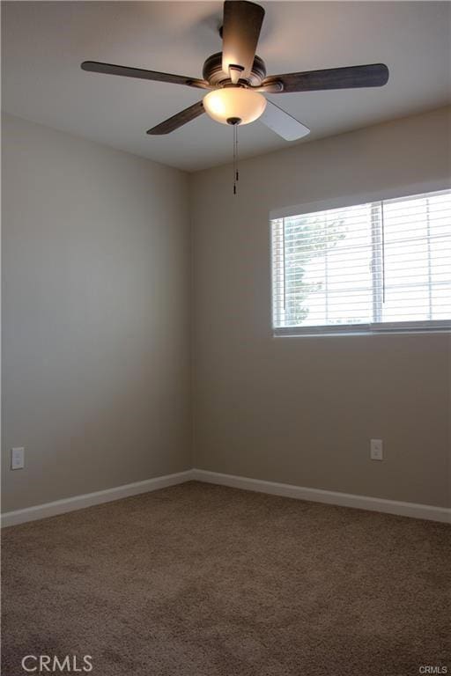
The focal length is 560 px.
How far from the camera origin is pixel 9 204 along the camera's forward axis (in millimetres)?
3264

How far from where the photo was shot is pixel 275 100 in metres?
3.08

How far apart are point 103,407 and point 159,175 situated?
5.85ft

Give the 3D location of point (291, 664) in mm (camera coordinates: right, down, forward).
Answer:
(204, 1017, 1757)

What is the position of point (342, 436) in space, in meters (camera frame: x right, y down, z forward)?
(0.75, 0.63, 3.61)

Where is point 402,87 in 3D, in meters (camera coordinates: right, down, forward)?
(0.93, -1.32, 2.96)

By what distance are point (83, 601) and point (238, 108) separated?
2.02 metres

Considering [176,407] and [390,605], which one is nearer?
[390,605]

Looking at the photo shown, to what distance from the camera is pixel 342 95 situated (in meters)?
3.04

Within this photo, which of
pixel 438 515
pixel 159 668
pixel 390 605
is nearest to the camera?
pixel 159 668

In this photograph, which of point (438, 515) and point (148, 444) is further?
point (148, 444)

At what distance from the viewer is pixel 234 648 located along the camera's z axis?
1.85 meters

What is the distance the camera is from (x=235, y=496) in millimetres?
3840

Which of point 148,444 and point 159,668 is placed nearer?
point 159,668

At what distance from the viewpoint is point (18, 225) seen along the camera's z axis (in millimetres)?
3309

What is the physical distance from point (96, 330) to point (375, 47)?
7.62ft

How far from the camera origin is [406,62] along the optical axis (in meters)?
2.70

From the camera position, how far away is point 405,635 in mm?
1930

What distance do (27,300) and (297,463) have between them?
6.65ft

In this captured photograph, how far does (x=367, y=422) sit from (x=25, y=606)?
2.18 meters

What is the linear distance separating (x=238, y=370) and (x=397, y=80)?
216 centimetres

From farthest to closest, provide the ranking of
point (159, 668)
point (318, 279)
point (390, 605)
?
1. point (318, 279)
2. point (390, 605)
3. point (159, 668)

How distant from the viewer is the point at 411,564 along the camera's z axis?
8.41ft
